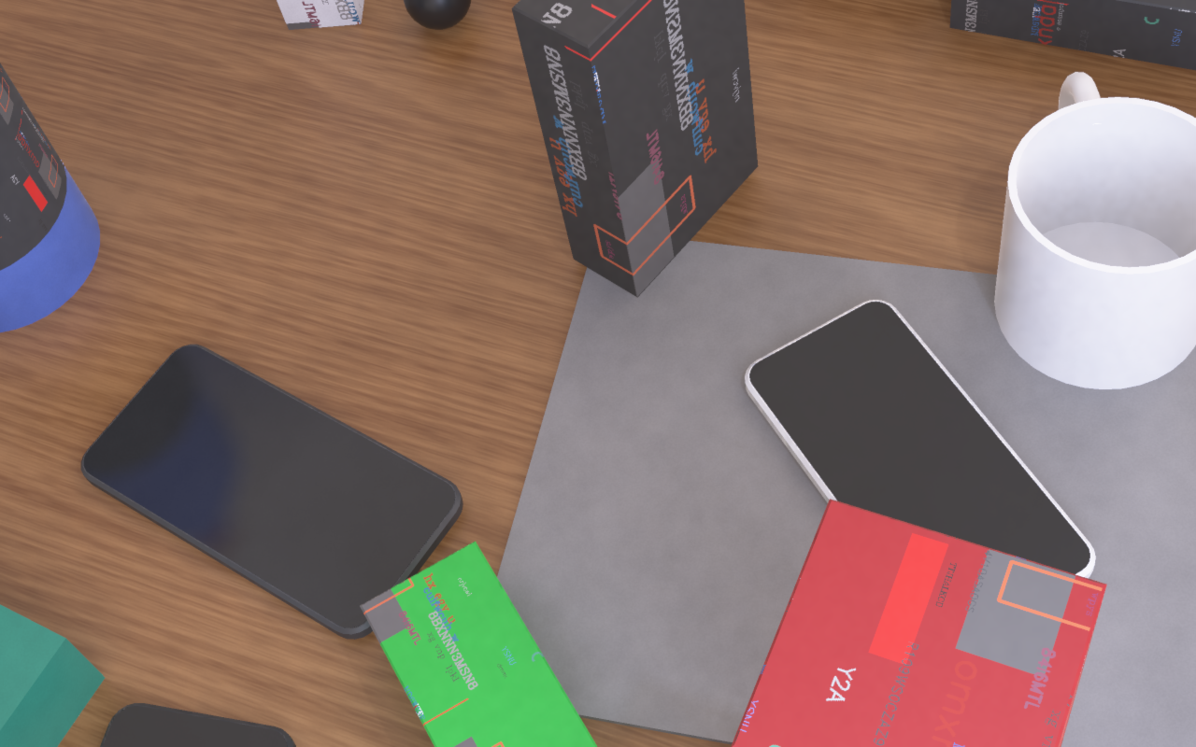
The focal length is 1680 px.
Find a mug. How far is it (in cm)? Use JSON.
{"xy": [1109, 215], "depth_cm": 71.5}
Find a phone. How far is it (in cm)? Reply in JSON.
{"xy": [272, 487], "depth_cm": 70.2}
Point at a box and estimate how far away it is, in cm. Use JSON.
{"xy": [639, 122], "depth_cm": 66.0}
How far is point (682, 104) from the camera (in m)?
0.680
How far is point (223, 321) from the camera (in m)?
0.763
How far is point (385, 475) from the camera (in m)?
0.698
